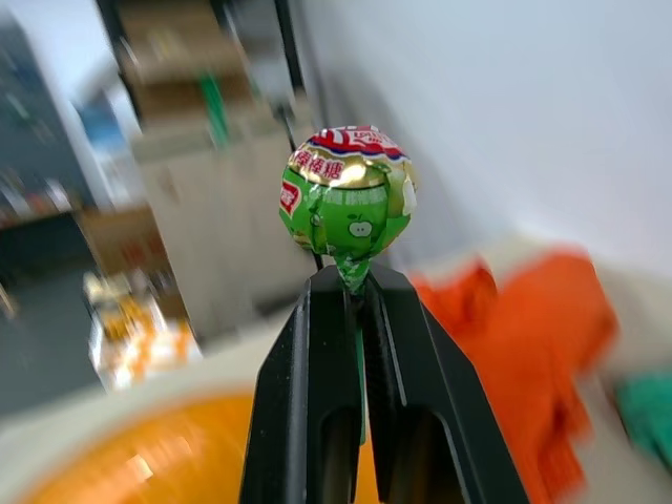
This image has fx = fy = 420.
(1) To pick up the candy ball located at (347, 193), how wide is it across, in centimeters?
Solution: Approximately 2.6 centimeters.
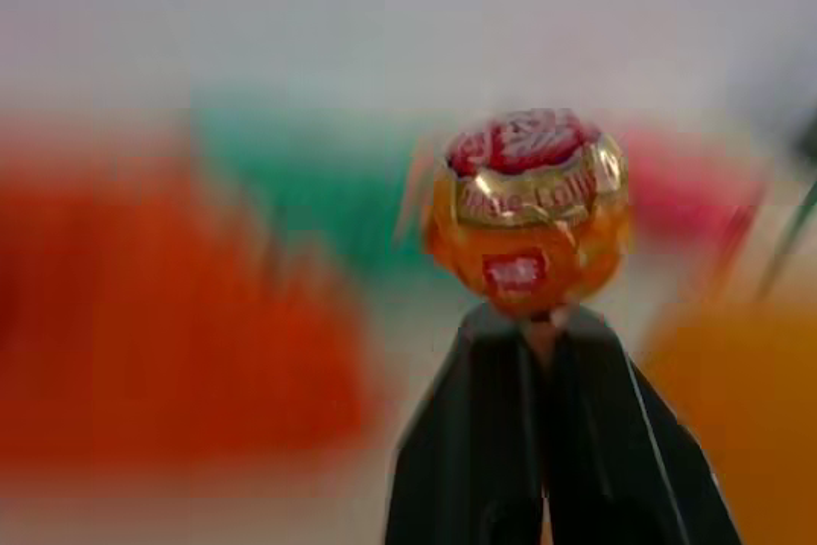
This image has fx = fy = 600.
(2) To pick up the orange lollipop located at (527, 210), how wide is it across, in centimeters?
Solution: Approximately 2.8 centimeters.
